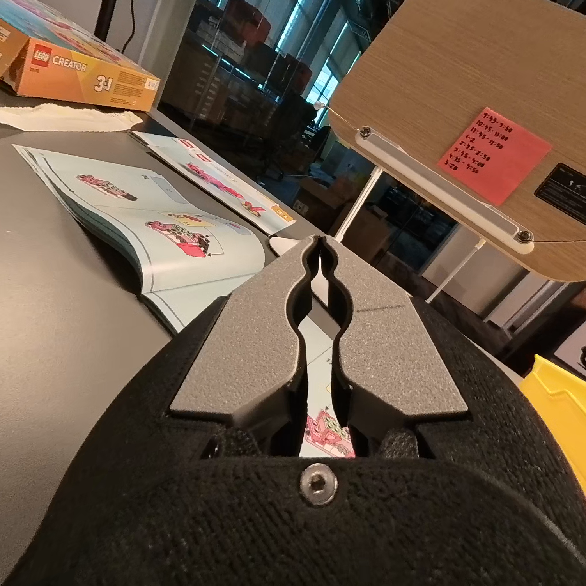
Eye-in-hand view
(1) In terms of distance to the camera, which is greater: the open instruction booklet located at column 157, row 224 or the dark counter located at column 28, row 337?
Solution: the open instruction booklet
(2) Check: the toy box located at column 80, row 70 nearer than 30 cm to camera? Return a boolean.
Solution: false
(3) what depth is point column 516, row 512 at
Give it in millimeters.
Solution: 47 mm
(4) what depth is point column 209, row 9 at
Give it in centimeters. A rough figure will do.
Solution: 301 cm
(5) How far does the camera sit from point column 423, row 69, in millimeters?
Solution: 317 mm
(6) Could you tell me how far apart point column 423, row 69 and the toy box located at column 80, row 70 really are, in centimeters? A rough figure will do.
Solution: 40 cm
